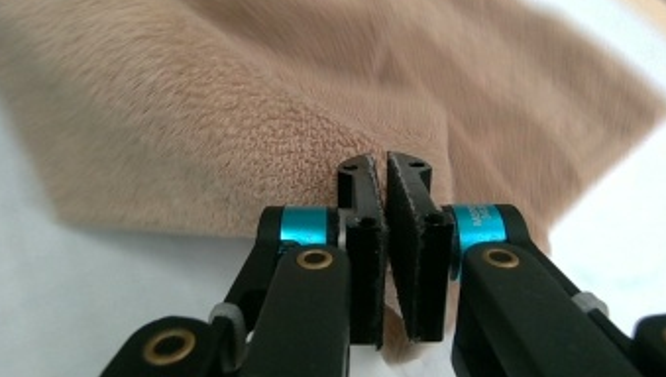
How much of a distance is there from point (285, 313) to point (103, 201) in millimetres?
133

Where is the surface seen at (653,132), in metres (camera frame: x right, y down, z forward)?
(0.197, -0.034, 0.258)

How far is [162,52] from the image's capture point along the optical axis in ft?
0.441

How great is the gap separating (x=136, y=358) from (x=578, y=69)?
26.7cm

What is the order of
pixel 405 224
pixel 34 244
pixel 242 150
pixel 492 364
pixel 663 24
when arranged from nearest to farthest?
pixel 492 364, pixel 405 224, pixel 242 150, pixel 34 244, pixel 663 24

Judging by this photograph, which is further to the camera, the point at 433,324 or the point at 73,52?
the point at 73,52

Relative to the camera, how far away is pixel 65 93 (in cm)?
13.7

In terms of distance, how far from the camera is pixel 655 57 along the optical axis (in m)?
0.291

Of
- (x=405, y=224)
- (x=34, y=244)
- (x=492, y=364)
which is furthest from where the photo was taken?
(x=34, y=244)

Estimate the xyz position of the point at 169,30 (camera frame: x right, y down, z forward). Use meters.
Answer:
(-0.055, -0.053, 0.142)

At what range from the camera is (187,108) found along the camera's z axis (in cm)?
13.1

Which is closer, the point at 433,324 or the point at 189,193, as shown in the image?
the point at 433,324

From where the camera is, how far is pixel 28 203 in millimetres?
222

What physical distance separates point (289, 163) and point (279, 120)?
0.047 ft

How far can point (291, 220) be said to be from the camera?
0.086 meters

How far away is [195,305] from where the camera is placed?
20.2 centimetres

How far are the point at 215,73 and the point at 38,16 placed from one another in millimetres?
61

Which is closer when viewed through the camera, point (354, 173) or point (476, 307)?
point (476, 307)

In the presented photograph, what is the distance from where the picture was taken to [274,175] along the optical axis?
0.130m

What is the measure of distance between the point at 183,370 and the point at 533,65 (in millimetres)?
249

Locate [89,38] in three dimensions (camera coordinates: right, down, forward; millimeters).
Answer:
(-77, -48, 133)

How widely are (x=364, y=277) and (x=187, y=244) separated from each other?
0.506 ft

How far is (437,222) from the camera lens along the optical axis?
8.1cm
